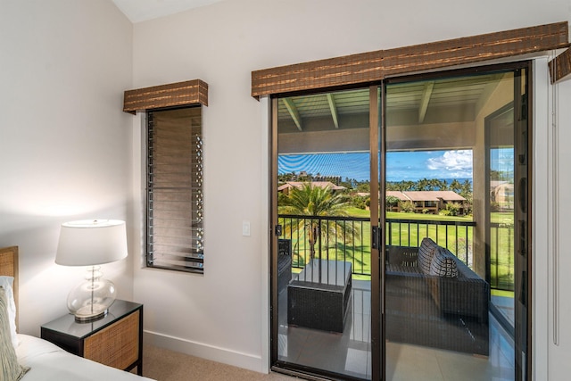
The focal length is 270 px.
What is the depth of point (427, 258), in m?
1.775
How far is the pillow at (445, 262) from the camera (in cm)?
173.4
